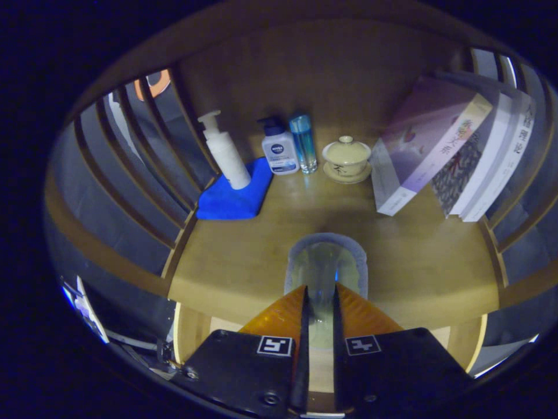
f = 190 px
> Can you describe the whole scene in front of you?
You are facing a light wooden surface with a wooden back panel and slatted sides. Along the back are a white pump bottle on a folded blue cloth, a white bottle with a dark blue top, a blue-tinted cylinder, a lidded cup on a saucer and some books or boxes leaning at the right. Your gripper, with orange fingers, reaches in from the bottom toward a clear container.
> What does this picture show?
It shows your orange-fingered gripper at a clear container on a wooden surface, with bottles, a blue cloth, a lidded cup and leaning books or boxes behind it.
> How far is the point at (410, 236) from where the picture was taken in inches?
The point at (410, 236) sits about 7.9 inches away.
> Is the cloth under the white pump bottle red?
No, the cloth under the white pump bottle is blue.
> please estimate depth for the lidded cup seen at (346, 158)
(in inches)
It's roughly 10.1 inches from the lens.
